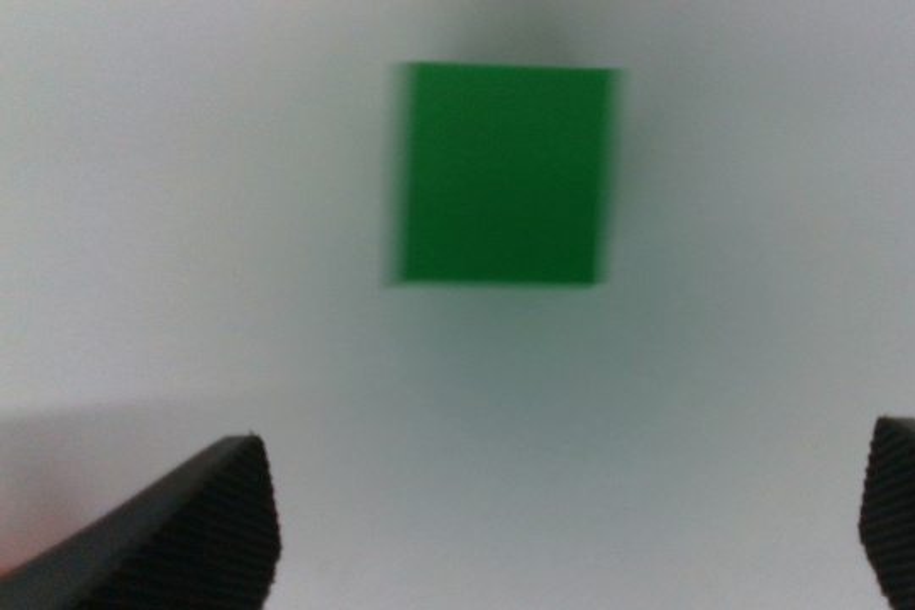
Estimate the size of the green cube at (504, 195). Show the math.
Physical size ≈ 4.7 cm
Edge pixels: (501, 281), (510, 66)
Size in the image = √((510 − 501)² + (281 − 66)²) = 215 px
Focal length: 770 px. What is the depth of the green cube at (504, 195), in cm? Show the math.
Depth = focal length × physical size / size in the image = 770 × 4.7 / 215 = 16.8 cm
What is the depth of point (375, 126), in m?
0.217
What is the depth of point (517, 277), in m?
0.173
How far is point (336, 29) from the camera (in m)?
0.212
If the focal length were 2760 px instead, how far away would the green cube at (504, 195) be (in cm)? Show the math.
Depth = focal length × physical size / size in the image = 2760 × 4.7 / 215 = 60.3 cm
